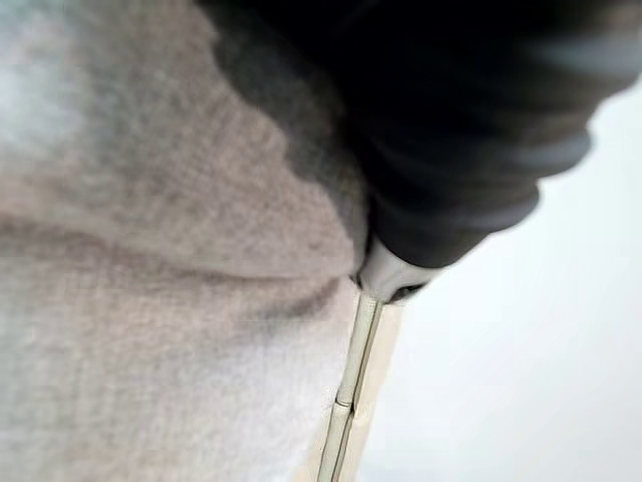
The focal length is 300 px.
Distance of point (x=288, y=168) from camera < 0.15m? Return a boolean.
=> True
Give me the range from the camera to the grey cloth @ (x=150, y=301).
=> 0.065m
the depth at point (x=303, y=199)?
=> 0.072m
